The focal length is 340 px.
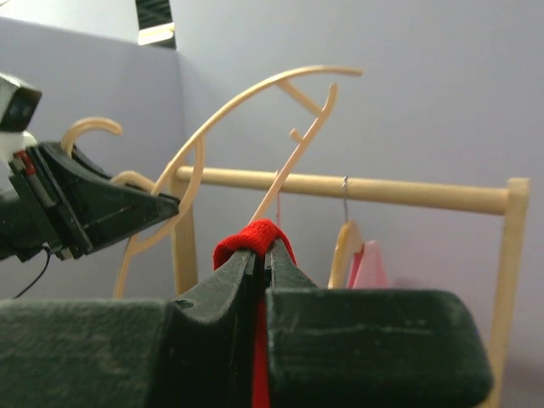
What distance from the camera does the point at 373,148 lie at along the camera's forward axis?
0.708 metres

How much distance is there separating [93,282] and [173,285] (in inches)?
10.04

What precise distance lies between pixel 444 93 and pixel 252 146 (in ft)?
1.515

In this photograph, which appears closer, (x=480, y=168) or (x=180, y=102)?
(x=480, y=168)

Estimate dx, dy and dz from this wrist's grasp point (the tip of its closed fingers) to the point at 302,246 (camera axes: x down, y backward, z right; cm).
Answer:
(9.9, -72.3, 6.5)

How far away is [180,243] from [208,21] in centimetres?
63.8

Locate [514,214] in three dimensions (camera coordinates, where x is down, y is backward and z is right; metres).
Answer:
(0.013, -0.321, 0.230)

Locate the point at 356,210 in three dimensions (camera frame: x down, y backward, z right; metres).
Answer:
(0.020, -0.764, 0.178)

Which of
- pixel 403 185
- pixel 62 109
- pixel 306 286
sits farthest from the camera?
pixel 62 109

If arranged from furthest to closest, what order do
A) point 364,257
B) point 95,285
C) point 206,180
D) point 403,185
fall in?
point 95,285 > point 206,180 > point 364,257 > point 403,185

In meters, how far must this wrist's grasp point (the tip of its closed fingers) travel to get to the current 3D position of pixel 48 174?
0.219

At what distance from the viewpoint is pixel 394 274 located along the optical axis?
73.2 cm

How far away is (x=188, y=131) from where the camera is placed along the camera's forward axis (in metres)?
1.035

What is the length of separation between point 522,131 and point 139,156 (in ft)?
2.844

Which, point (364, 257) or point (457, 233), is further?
point (457, 233)

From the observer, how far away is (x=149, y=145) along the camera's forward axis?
0.933m

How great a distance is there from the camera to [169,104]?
0.975 metres

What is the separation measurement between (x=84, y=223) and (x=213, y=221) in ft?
2.501

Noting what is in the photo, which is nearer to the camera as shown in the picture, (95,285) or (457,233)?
(457,233)

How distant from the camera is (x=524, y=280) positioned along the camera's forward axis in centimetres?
58.5

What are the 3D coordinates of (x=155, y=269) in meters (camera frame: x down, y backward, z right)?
(0.202, -0.998, -0.367)

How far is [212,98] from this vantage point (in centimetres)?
95.4

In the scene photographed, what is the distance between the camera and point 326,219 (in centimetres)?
81.4

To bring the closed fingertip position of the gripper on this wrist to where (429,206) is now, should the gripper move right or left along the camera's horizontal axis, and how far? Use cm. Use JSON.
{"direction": "right", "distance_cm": 17.3}

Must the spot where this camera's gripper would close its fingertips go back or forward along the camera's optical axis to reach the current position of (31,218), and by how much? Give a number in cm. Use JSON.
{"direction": "forward", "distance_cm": 11.9}

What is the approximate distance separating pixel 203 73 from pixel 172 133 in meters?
0.197

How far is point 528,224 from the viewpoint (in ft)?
1.859
